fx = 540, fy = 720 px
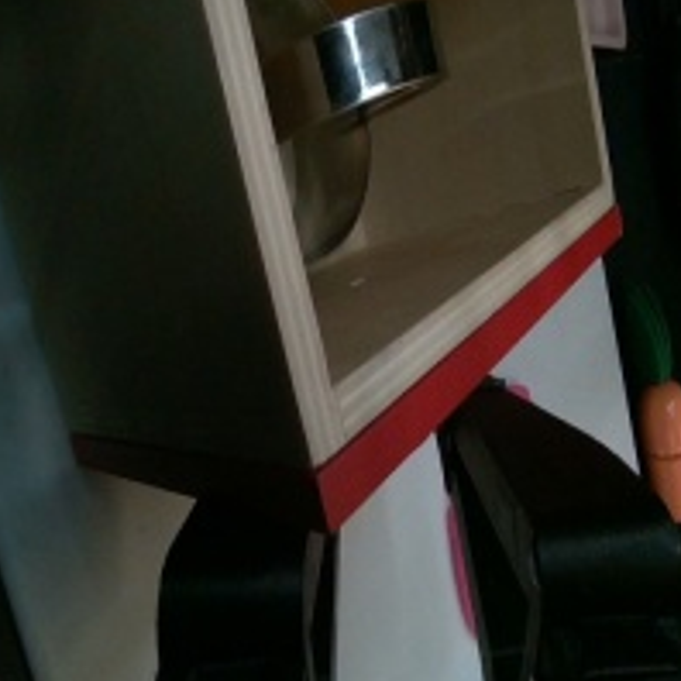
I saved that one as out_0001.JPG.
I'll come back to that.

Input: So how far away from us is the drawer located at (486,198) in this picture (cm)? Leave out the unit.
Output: 17.5
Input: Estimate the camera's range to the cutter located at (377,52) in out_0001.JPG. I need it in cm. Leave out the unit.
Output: 12.9
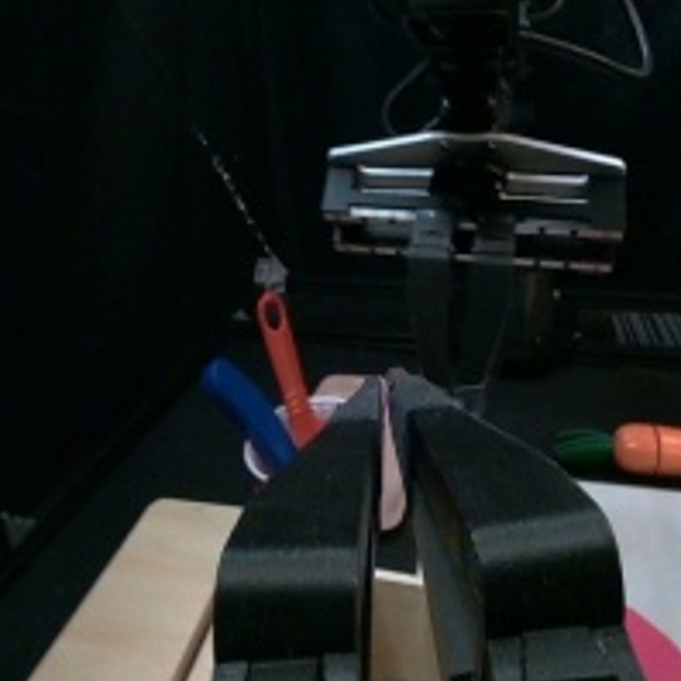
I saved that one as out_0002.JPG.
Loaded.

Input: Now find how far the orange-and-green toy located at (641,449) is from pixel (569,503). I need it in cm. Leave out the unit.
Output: 53.2
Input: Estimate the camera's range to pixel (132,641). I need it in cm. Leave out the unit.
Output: 28.7
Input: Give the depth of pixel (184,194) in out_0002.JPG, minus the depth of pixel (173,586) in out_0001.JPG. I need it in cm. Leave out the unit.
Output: 75.5
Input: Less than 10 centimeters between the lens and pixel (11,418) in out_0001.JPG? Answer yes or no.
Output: no
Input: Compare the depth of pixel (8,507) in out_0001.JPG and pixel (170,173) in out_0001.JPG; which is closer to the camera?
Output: pixel (170,173) in out_0001.JPG
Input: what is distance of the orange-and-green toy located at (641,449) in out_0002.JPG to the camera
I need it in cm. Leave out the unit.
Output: 52.9
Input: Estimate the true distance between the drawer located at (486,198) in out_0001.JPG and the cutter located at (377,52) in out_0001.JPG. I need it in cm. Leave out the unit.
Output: 6.3
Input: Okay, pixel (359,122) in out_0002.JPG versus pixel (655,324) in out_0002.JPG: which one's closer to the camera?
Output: pixel (655,324) in out_0002.JPG
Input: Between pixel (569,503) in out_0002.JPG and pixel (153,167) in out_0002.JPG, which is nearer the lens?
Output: pixel (569,503) in out_0002.JPG
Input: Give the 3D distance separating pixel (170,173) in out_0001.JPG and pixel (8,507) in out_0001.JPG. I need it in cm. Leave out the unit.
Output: 10.0
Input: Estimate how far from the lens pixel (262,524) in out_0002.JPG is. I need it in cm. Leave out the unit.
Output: 8.1
